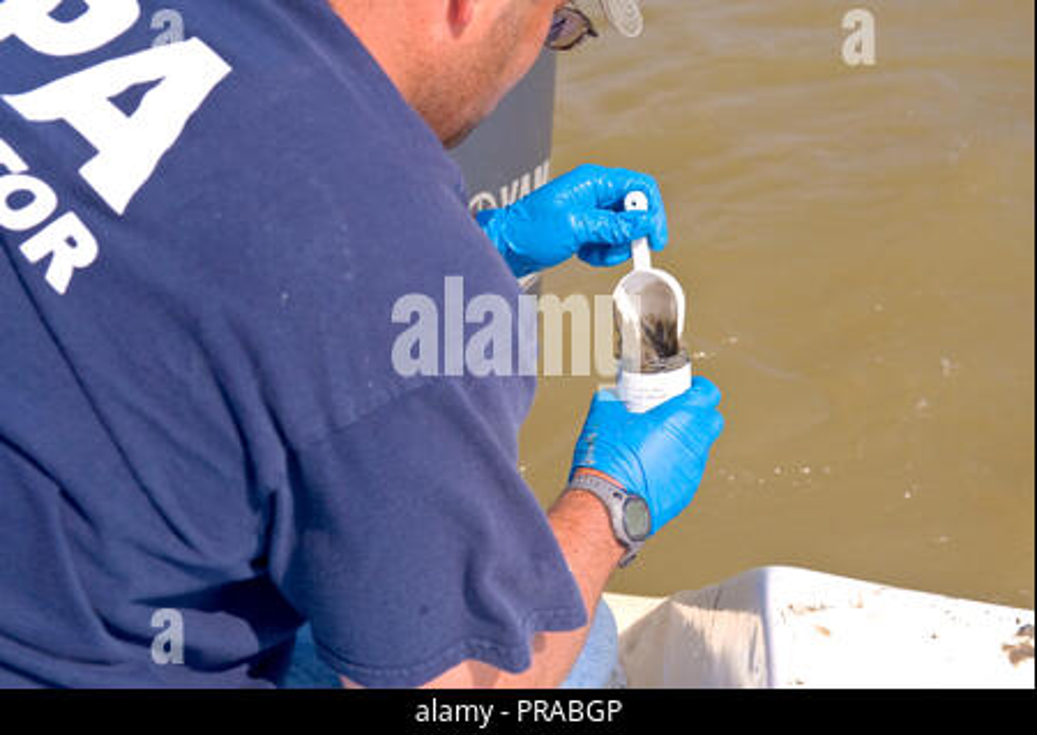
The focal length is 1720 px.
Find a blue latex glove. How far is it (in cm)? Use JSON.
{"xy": [577, 220], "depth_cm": 152.1}
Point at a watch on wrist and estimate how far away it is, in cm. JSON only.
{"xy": [618, 510], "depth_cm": 127.1}
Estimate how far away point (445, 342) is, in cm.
99.2
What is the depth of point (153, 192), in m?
0.982
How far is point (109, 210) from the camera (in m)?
0.984
